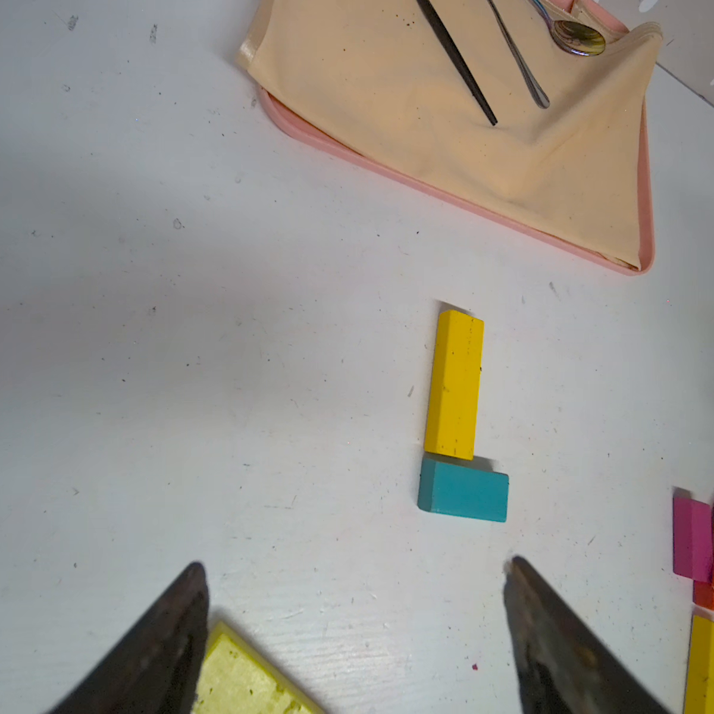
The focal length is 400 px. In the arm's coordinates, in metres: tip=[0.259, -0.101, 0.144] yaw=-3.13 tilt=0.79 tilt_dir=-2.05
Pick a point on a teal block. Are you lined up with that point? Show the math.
Teal block: pixel (464, 492)
Spot straight below the gripper: (246, 500)
Error right in the picture ≈ 0.130 m
Error up in the picture ≈ -0.002 m
Picture right, in the arm's axes = (cos(yaw), sin(yaw)) = (cos(-3.13), sin(-3.13)) = (-1.000, -0.012)
Picture up, in the arm's axes = (-sin(yaw), cos(yaw)) = (0.012, -1.000)
Move = error right × picture right + error up × picture up = 0.130 × (-1.000, -0.012) + (-0.002) × (0.012, -1.000) = (-0.130, 0.000) m
Goal = tip + move = (0.259, -0.101) + (-0.130, 0.000) = (0.129, -0.101) m
Length of the move = √((-0.130)² + 0.000²) = 0.130 m
Lined up (within 0.02 m)? 0.130 ≥ 0.02, so no
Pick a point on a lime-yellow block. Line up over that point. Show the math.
Lime-yellow block: pixel (710, 643)
Spot straight below the gripper: (246, 500)
Error right in the picture ≈ 0.369 m
Error up in the picture ≈ -0.123 m
Picture right, in the arm's axes = (cos(yaw), sin(yaw)) = (cos(-3.13), sin(-3.13)) = (-1.000, -0.012)
Picture up, in the arm's axes = (-sin(yaw), cos(yaw)) = (0.012, -1.000)
Move = error right × picture right + error up × picture up = 0.369 × (-1.000, -0.012) + (-0.123) × (0.012, -1.000) = (-0.370, 0.119) m
Goal = tip + move = (0.259, -0.101) + (-0.370, 0.119) = (-0.111, 0.018) m
Length of the move = √((-0.370)² + 0.119²) = 0.389 m
Lined up before the move (within 0.02 m)? 0.389 ≥ 0.02, so no
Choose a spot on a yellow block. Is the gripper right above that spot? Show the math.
Yellow block: pixel (452, 415)
Spot straight below the gripper: (246, 500)
Error right in the picture ≈ 0.125 m
Error up in the picture ≈ 0.044 m
Picture right, in the arm's axes = (cos(yaw), sin(yaw)) = (cos(-3.13), sin(-3.13)) = (-1.000, -0.012)
Picture up, in the arm's axes = (-sin(yaw), cos(yaw)) = (0.012, -1.000)
Move = error right × picture right + error up × picture up = 0.125 × (-1.000, -0.012) + 0.044 × (0.012, -1.000) = (-0.124, -0.045) m
Goal = tip + move = (0.259, -0.101) + (-0.124, -0.045) = (0.135, -0.146) m
Length of the move = √((-0.124)² + (-0.045)²) = 0.132 m
Lined up (within 0.02 m)? 0.132 ≥ 0.02, so no
